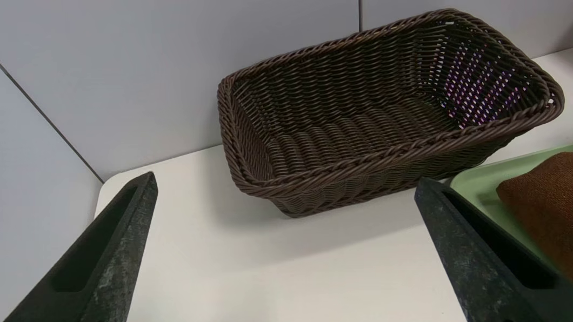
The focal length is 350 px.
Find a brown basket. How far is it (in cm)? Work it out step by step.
Location: (372, 156)
Edges: (225, 156), (538, 65)
Span in pixels = √((538 - 225)² + (156 - 65)²) = 326 px
True span ≈ 29.6 cm
Depth = focal length · true span / span in pixels = 350 · 29.6 / 326 = 31.8 cm
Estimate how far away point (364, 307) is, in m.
0.317
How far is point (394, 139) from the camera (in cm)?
41.8
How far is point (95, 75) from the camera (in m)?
0.407
